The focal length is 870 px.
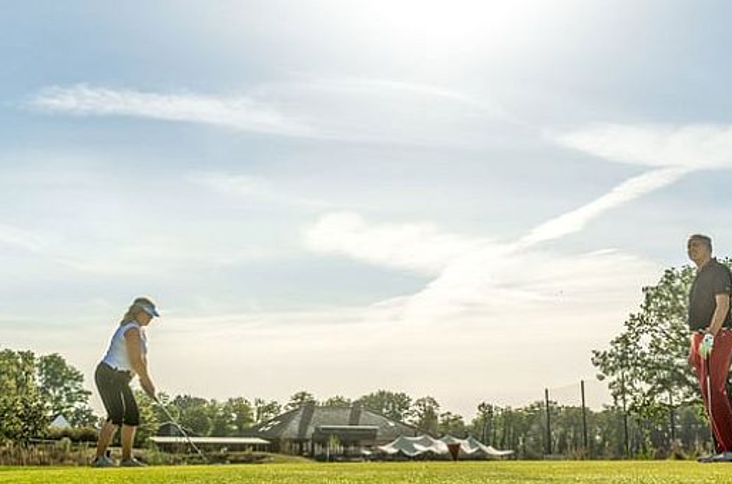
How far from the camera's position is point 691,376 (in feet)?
187

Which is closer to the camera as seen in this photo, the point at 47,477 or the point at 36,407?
the point at 47,477

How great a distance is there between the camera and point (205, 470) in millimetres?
10173

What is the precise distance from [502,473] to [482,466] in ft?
8.45

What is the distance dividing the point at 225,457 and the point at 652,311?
31569mm

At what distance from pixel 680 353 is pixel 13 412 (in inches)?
1612

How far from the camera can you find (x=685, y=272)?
58658 millimetres

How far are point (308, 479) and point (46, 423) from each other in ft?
152

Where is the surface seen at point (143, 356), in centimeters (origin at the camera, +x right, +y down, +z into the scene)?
(-313, 161, 1222)

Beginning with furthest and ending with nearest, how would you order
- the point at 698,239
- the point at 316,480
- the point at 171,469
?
the point at 698,239 > the point at 171,469 > the point at 316,480

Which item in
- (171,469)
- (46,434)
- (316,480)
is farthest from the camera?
(46,434)

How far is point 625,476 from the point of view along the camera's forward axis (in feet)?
26.4

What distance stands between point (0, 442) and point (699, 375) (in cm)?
3531

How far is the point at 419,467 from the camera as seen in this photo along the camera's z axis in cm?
1089

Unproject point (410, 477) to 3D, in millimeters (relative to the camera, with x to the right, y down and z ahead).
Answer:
(387, 2052, 7707)

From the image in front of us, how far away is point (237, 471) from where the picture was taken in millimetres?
9605

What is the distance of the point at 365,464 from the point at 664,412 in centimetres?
4975

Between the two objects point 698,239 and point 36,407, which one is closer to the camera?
point 698,239

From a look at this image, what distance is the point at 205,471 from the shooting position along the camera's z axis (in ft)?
31.8

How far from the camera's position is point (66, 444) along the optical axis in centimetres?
2904

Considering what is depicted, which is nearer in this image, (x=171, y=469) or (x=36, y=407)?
(x=171, y=469)

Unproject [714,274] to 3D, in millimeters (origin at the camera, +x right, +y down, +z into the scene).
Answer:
(4952, 452, 12658)

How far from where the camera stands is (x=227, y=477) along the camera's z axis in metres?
8.20
